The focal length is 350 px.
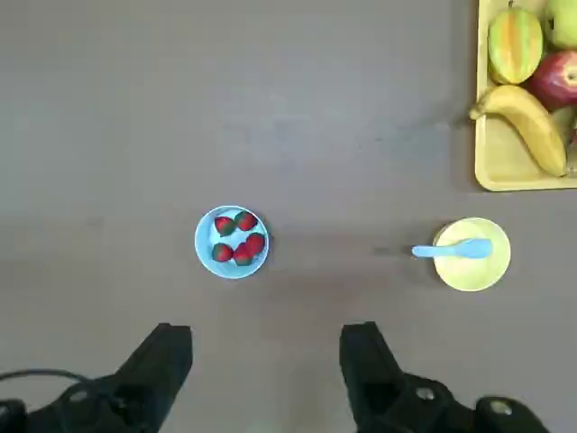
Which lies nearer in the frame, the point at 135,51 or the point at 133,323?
the point at 135,51

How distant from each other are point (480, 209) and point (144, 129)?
57.8cm

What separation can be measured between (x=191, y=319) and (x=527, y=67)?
0.665m

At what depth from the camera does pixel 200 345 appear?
25.03 inches

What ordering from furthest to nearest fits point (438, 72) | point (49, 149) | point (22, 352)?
point (22, 352), point (49, 149), point (438, 72)

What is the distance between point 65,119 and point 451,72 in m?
0.641

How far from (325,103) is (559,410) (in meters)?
0.688

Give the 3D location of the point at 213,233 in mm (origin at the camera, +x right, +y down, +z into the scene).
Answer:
(-131, 22, 586)

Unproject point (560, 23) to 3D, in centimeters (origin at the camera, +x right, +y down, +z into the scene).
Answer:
(35.9, -26.2, 46.4)

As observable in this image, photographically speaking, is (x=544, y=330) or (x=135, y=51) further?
(x=544, y=330)

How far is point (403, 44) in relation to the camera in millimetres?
547

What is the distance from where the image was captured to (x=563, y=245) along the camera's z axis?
0.584 metres

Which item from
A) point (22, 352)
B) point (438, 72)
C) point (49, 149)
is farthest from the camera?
point (22, 352)

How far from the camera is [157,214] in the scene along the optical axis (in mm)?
602

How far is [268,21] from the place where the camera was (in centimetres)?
55.1

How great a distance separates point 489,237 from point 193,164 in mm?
500

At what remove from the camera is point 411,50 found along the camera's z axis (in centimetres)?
54.8

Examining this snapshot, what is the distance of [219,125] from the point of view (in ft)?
1.892

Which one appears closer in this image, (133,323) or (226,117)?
(226,117)

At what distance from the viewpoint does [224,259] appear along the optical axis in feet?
1.869

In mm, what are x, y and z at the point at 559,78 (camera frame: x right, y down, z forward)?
(372, -196, 480)

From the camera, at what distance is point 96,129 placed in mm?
586

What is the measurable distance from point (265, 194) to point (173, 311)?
10.69 inches
